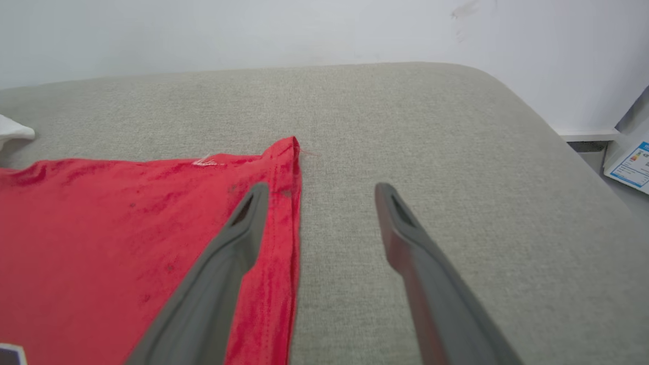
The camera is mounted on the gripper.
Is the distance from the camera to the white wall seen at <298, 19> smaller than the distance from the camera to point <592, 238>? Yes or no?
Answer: No
